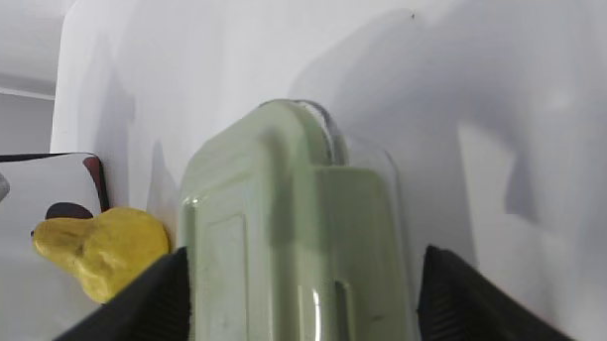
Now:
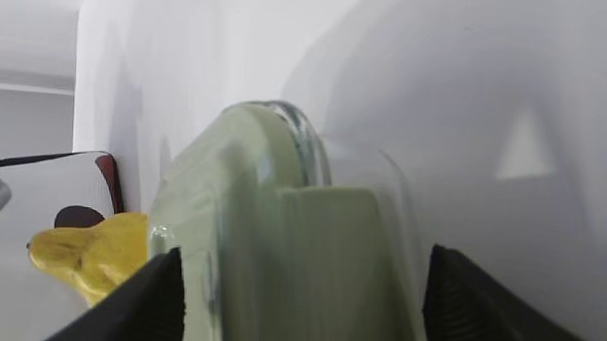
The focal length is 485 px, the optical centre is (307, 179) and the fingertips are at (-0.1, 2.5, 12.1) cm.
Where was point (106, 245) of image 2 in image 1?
[106, 234]
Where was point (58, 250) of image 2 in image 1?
[60, 237]
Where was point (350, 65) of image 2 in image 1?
[347, 80]
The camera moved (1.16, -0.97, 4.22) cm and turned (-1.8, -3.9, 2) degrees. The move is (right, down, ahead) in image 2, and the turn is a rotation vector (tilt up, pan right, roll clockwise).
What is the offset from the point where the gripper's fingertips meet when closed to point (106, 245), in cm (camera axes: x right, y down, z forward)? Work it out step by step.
Same point in image 1: (106, 234)
Lens distortion: small
Corrected for the turn = (106, 234) rotated by (1.8, 3.9, -2) degrees = (146, 224)
Parallax in x = 146 - 106 = 40 px
Pixels from centre = 146 - 307 = -161 px
Depth = (focal length * move right - pixels from centre * move ahead) / parallax = (485 * 1.16 - (-161) * 4.22) / 40 = (562.6 - (-679.42)) / 40 = 1242.02 / 40 = 31.1 cm
Right of the camera ~ -12.7 cm
Down from the camera ~ 4.1 cm
From the fingertips = (right, down, depth) - fingertips = (-12.7, 4.1, 31.1) - (-0.1, 2.5, 12.1) = (-12.6, 1.6, 19.0) cm
Is that point where the fingertips would close? no
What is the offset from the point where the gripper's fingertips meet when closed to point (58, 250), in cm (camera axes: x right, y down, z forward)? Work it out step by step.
Same point in image 1: (60, 237)
Lens distortion: small
Corrected for the turn = (60, 237) rotated by (1.8, 3.9, -2) degrees = (103, 228)
Parallax in x = 103 - 58 = 45 px
Pixels from centre = 103 - 307 = -204 px
Depth = (focal length * move right - pixels from centre * move ahead) / parallax = (485 * 1.16 - (-204) * 4.22) / 45 = (562.6 - (-860.88)) / 45 = 1423.48 / 45 = 31.6 cm
Right of the camera ~ -16.1 cm
Down from the camera ~ 4.5 cm
From the fingertips = (right, down, depth) - fingertips = (-16.1, 4.5, 31.6) - (-0.1, 2.5, 12.1) = (-16.0, 2.0, 19.5) cm
Is that point where the fingertips would close? no
